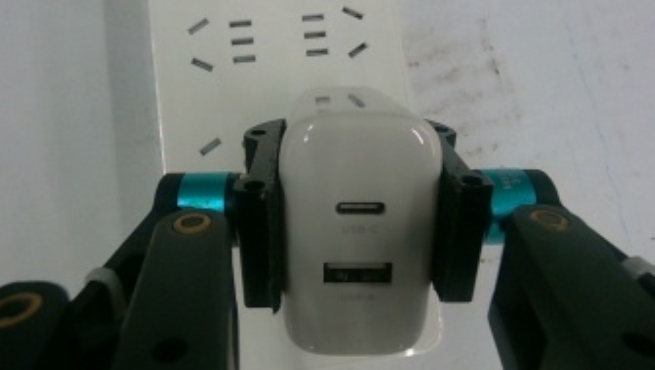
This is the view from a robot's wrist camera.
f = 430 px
What's the z-distance of the surface at (129, 277) from the camera? Give it in millimetres.
=> 75 millimetres
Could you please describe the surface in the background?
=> A white surface with some dark smudges
From this vantage point, how far off is the white USB charger at (357, 228)? Give it in millimetres.
=> 89 millimetres
What distance separates the surface at (367, 269) from the surface at (388, 248)? Give it in millimetres.
=> 7 millimetres
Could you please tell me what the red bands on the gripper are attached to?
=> The bands aren't red; they're teal blue, on the gripper's fingers.
The surface at (36, 65) is how far from the camera? Give it in millimetres.
=> 162 millimetres
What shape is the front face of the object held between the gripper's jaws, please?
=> A rectangle with rounded corners
